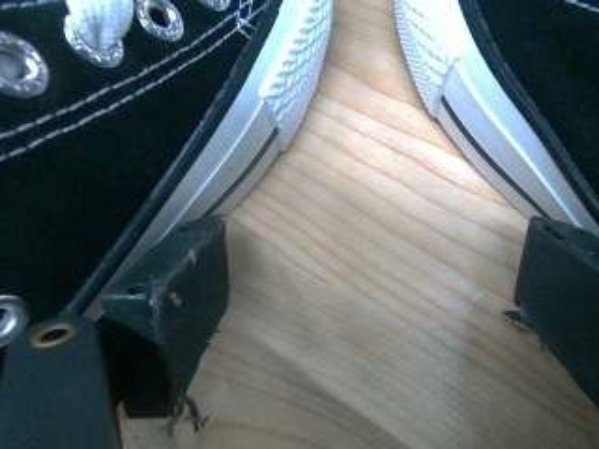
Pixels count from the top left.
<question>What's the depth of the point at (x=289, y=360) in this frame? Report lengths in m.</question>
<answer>About 0.10 m from the camera.</answer>
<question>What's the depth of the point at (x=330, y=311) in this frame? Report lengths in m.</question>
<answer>About 0.11 m from the camera.</answer>
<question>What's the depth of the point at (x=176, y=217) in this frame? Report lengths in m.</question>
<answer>About 0.09 m from the camera.</answer>
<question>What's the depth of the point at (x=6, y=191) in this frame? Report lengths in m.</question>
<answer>About 0.07 m from the camera.</answer>
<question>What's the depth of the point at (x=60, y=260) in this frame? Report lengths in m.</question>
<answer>About 0.08 m from the camera.</answer>
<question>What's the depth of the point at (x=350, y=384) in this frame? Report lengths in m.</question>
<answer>About 0.10 m from the camera.</answer>
